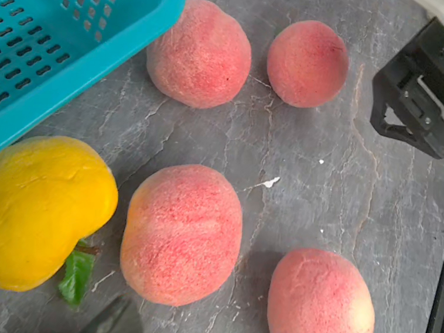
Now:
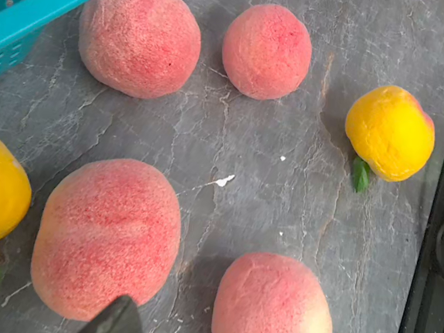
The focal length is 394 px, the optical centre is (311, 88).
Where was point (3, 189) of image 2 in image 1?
[101, 191]
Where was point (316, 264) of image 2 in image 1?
[353, 259]
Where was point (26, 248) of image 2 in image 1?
[110, 241]
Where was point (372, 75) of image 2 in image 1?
hidden
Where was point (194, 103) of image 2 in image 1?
[243, 112]
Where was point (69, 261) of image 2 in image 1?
[159, 253]
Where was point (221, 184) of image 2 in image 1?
[268, 185]
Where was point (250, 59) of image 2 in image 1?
[295, 72]
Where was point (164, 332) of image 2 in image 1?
[225, 317]
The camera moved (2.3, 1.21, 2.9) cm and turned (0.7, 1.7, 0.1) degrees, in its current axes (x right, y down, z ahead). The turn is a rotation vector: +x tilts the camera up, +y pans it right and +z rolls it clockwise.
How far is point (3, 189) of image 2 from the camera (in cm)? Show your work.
Same point in image 1: (101, 191)
Lens distortion: small, but non-square pixels can throw off triangulation
Depth by eye ≈ 18.8 cm
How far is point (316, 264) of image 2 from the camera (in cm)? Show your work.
Same point in image 1: (353, 259)
Lens distortion: small, but non-square pixels can throw off triangulation
Depth by eye ≈ 31.4 cm
